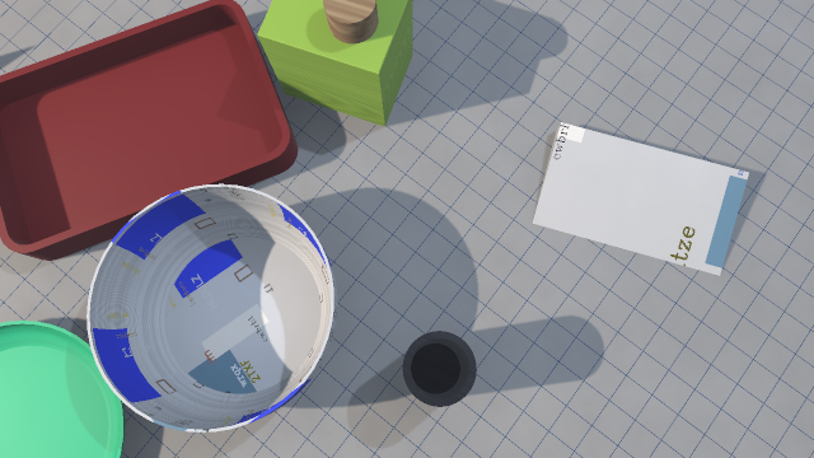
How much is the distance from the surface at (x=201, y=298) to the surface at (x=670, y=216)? 291 mm
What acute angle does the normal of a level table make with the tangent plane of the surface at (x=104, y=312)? 3 degrees
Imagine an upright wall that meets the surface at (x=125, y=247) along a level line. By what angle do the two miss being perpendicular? 88 degrees
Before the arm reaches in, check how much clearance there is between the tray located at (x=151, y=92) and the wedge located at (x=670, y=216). 155 mm
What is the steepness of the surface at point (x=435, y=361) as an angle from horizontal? 0 degrees
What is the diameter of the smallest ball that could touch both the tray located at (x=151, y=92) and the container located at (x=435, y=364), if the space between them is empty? 137 mm
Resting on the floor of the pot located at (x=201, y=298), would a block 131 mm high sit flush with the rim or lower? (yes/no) no
